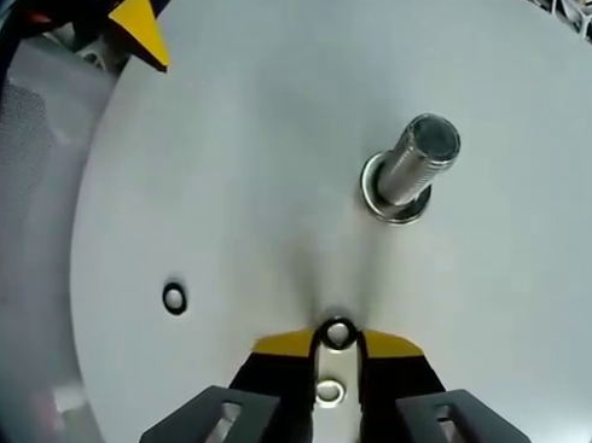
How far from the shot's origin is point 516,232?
112 mm

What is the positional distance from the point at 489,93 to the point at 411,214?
0.129 m

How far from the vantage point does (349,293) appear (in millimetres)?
120

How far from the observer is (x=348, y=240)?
0.411 feet

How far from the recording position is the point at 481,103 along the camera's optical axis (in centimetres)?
13.0

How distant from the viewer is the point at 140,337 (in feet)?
0.426

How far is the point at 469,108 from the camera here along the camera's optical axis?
13.1 cm

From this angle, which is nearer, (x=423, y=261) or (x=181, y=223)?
(x=423, y=261)

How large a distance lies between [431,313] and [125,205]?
7.83 inches

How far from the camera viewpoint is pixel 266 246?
130 mm

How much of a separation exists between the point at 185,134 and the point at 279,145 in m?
0.066

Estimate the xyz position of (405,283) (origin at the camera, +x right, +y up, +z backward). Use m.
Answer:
(0.054, -0.031, -0.118)

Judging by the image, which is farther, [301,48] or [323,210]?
[301,48]

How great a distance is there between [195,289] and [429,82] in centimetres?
19.5

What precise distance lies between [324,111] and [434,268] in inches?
4.24

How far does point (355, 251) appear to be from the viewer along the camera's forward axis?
12.4 cm

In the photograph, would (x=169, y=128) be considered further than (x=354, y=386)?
Yes

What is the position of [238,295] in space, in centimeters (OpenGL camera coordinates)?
(-3.0, -3.8, -12.7)

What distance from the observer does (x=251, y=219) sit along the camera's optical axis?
134mm

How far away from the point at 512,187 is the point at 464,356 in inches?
4.26

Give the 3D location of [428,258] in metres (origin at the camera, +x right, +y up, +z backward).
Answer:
(0.067, -0.020, -0.118)
